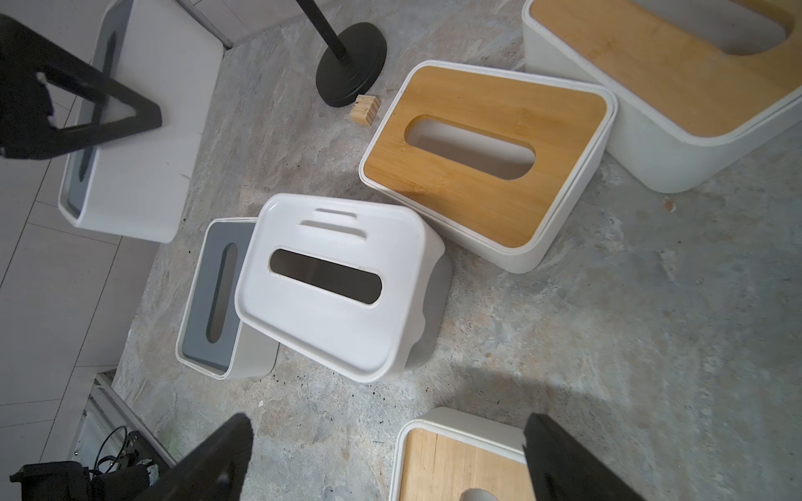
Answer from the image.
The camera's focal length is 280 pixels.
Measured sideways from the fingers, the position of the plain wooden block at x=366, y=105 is 1.3 in to the left.
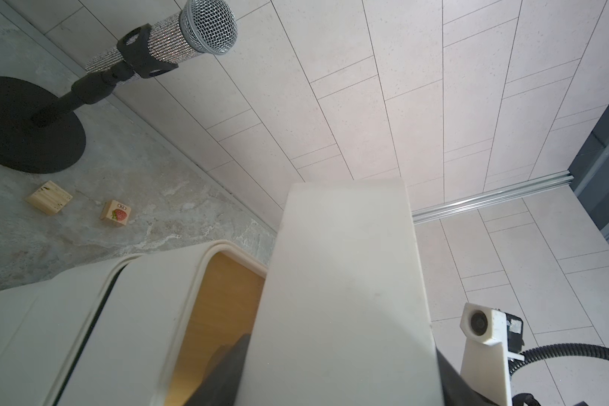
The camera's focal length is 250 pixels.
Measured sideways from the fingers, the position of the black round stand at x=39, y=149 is 14.7 in to the left.
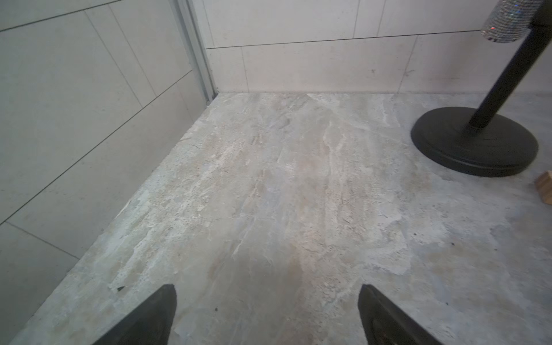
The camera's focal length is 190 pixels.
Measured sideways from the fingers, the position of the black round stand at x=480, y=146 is 9.3 in to the right.
